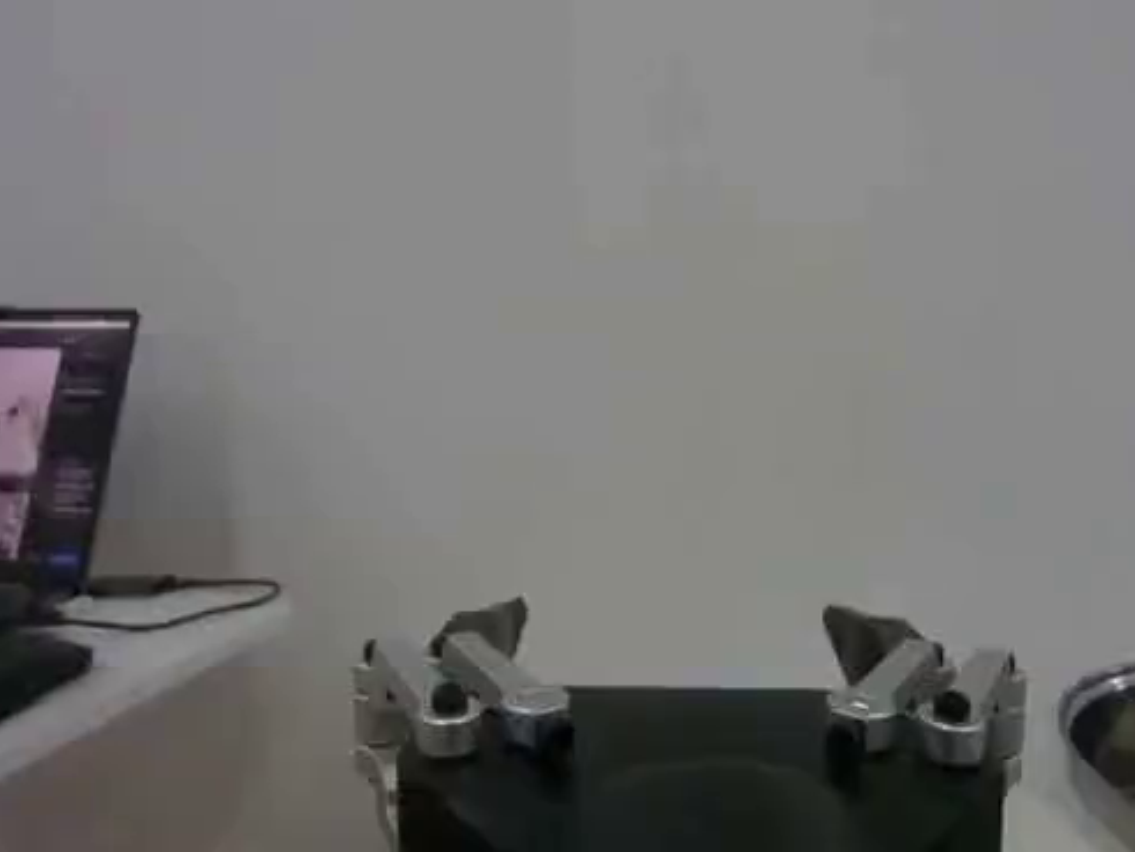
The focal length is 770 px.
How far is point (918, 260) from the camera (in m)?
0.651
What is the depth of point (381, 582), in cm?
77.5
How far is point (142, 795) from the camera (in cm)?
85.7
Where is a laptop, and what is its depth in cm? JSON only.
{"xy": [15, 373], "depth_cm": 70.2}
